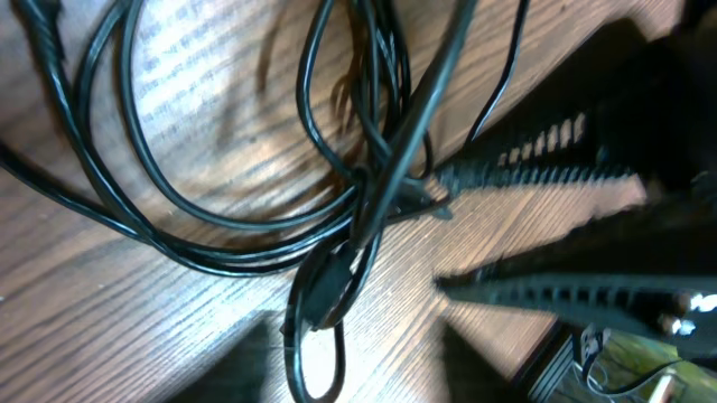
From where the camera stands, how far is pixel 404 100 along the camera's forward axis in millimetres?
179

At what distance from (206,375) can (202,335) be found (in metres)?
0.022

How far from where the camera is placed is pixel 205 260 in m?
0.147

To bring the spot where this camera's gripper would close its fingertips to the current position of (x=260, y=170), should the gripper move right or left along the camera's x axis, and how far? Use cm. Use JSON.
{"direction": "left", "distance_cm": 4.1}

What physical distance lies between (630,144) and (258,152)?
0.140 metres

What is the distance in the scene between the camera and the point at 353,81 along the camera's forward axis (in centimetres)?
16.7

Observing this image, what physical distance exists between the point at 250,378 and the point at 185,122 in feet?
0.325

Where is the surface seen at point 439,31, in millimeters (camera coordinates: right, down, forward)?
(42, -89, 189)

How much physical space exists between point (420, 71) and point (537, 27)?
108 mm

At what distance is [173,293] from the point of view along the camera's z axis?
146 millimetres

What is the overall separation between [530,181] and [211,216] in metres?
0.128

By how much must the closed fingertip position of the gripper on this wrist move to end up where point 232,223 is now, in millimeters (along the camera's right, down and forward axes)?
(-51, -25, 53)

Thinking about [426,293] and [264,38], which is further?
[426,293]

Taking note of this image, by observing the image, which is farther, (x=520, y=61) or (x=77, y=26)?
(x=520, y=61)

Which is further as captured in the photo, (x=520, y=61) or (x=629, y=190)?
(x=629, y=190)

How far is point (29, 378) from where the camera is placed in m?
0.125

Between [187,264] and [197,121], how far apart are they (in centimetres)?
5.5

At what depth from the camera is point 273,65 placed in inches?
5.65

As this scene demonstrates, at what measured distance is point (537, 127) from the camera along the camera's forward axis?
0.406 ft

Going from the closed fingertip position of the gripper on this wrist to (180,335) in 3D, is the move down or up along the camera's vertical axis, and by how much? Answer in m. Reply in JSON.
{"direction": "down", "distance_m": 0.023}

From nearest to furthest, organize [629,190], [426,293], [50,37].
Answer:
[50,37], [426,293], [629,190]

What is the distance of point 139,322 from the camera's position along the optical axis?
0.464 ft

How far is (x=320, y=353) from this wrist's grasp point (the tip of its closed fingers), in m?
0.124

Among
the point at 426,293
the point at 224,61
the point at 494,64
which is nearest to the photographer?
the point at 224,61

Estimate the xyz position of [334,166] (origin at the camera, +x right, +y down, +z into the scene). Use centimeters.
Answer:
(-1.2, -1.6, 16.7)

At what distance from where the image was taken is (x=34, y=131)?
0.352ft

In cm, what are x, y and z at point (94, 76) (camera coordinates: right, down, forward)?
(-8.2, -3.9, 11.2)
